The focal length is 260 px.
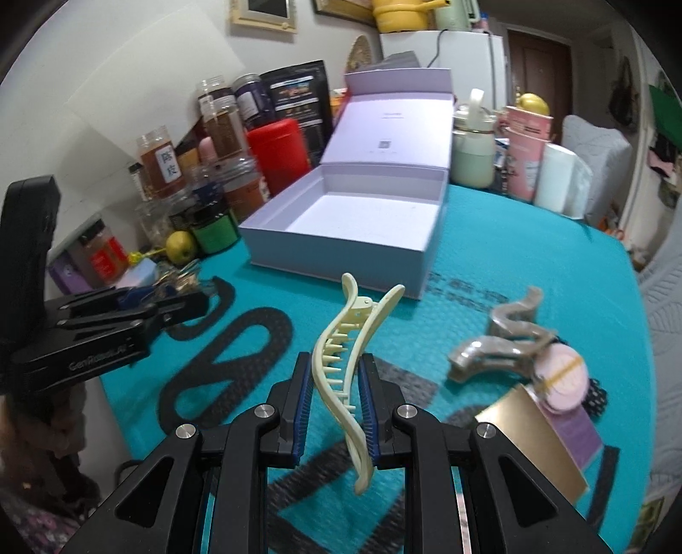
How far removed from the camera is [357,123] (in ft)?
1.400

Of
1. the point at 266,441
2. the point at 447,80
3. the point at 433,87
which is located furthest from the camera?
the point at 433,87

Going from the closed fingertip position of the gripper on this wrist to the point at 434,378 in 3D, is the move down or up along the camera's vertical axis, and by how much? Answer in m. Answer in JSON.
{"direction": "down", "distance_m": 0.033}

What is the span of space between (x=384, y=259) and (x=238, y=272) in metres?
0.198

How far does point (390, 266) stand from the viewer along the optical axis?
0.785 feet

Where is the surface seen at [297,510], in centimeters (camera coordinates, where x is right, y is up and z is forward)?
(-2.6, -14.9, 13.1)

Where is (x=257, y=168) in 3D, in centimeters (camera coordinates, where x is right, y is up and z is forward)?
(-12.7, 19.8, 37.9)

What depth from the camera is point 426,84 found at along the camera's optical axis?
0.379 metres

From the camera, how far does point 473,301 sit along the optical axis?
0.235m

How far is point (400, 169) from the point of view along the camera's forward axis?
375 millimetres

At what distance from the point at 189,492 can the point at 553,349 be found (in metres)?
0.230

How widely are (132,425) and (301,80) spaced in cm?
61.9

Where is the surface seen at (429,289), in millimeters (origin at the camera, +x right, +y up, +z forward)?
(96, 1, 258)

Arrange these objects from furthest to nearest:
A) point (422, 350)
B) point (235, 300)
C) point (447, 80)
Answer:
point (447, 80), point (235, 300), point (422, 350)

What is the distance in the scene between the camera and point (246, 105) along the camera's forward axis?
376 millimetres

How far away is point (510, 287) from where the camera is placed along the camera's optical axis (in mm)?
239

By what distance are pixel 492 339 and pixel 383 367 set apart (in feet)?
0.295

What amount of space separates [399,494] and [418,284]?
180 millimetres

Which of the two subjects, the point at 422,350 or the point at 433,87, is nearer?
the point at 422,350

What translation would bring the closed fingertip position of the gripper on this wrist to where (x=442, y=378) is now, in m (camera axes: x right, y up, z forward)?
(0.083, -0.033, 0.059)

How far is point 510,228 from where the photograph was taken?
1.002ft

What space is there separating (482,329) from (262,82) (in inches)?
22.34

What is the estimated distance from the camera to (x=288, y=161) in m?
0.406

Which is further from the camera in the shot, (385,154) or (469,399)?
(385,154)

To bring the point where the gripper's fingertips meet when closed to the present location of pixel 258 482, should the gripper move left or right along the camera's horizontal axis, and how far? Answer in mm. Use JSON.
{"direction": "left", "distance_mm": 20}

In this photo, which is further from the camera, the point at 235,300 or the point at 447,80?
the point at 447,80

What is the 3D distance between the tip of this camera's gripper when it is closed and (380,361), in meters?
0.090
